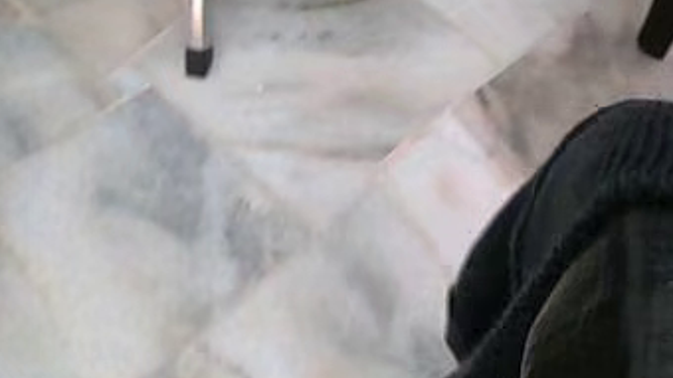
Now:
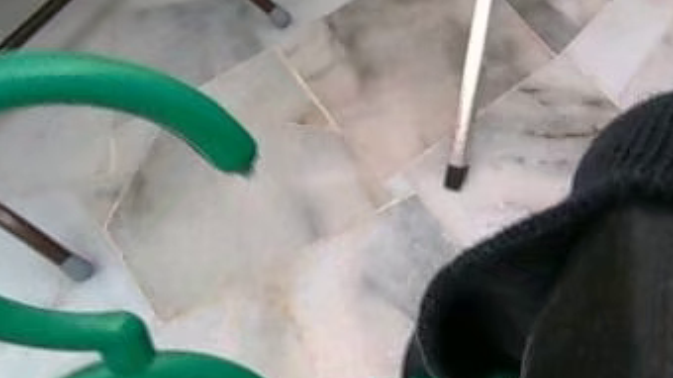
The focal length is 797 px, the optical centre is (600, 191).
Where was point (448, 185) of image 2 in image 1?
[191, 72]
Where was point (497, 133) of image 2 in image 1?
[244, 9]
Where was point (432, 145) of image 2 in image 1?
[164, 29]
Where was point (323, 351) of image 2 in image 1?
[56, 281]
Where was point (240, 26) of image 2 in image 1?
out of view
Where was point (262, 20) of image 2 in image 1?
out of view
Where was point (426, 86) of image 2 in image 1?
out of view
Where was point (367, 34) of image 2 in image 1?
out of view
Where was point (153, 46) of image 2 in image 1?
out of view
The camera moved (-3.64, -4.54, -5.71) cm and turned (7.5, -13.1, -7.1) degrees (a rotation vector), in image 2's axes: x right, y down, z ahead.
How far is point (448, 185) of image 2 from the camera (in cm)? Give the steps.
Match in image 1: (191, 72)
Lens distortion: small
Without the rotation = (191, 72) rotated by (-7.5, 13.1, 7.1) degrees = (413, 148)
Disparity in y = 148 - 185 = -37 px
Pixels from centre = 148 - 191 = -43 px
Depth = (focal length · move down - pixels from centre · move ahead) / disparity = (797 · (-4.54) - (-43) · (-5.71)) / (-37) = (-3618.38 - 245.53) / (-37) = -3863.91 / (-37) = 104.4 cm
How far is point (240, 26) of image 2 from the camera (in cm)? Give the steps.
Match in image 1: out of view, so can't triangulate
Depth by eye ≈ 117.6 cm
